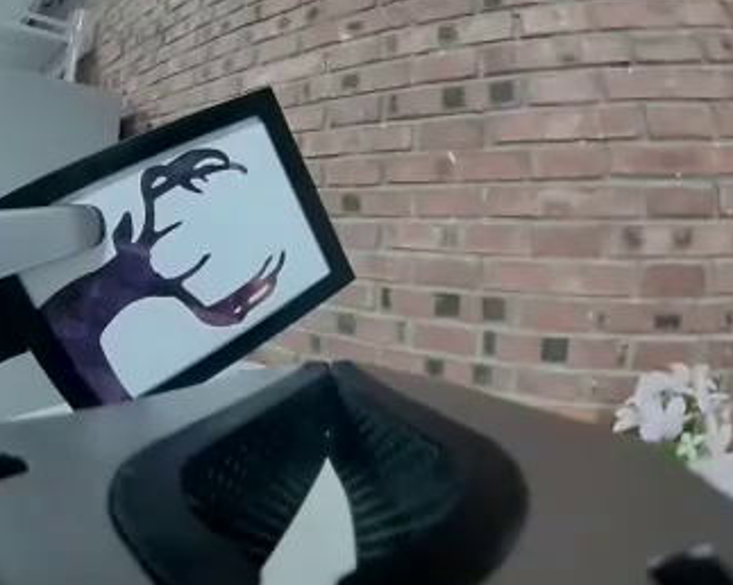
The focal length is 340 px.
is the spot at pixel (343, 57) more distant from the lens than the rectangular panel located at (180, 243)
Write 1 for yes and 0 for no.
1
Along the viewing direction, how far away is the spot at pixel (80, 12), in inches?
33.8in
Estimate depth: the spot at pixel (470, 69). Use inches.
18.9in
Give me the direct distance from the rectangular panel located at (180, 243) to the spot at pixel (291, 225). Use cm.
7.0cm
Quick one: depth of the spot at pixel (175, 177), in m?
0.166m
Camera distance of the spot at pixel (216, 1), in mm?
648mm
